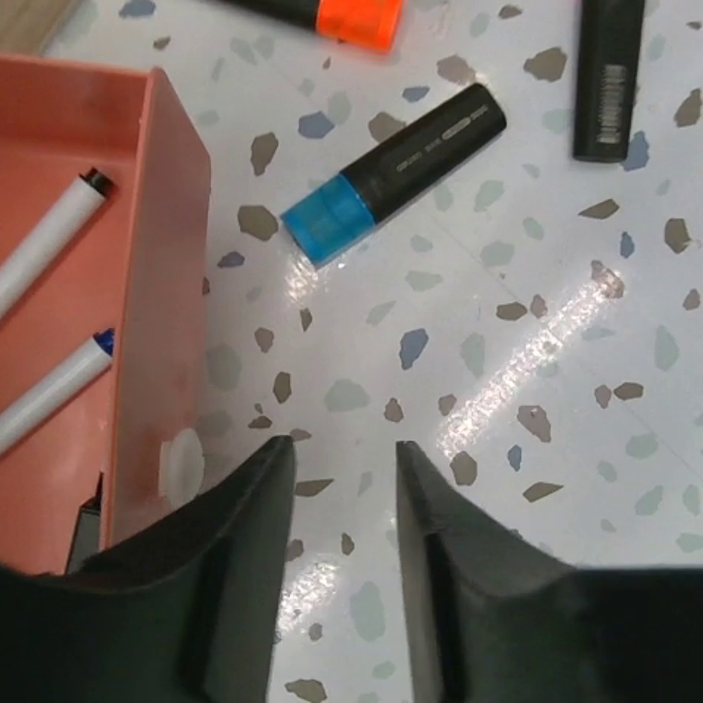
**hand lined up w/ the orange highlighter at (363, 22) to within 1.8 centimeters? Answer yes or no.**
no

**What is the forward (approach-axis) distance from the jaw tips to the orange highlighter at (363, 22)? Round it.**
0.18 meters ahead.

